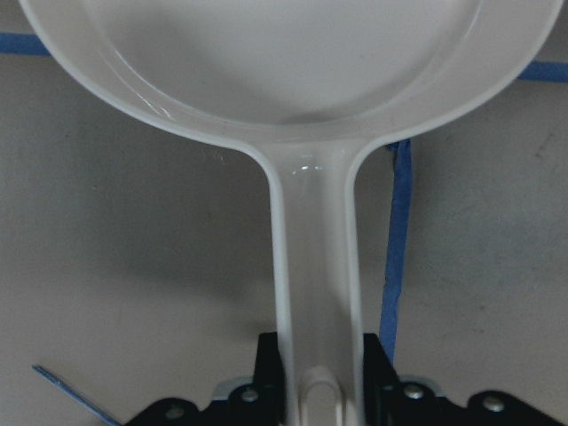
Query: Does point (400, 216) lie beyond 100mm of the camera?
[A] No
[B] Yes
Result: [B] Yes
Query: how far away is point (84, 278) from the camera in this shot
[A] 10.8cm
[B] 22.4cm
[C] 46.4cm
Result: [B] 22.4cm
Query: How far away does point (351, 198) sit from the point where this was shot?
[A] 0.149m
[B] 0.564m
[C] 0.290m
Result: [A] 0.149m
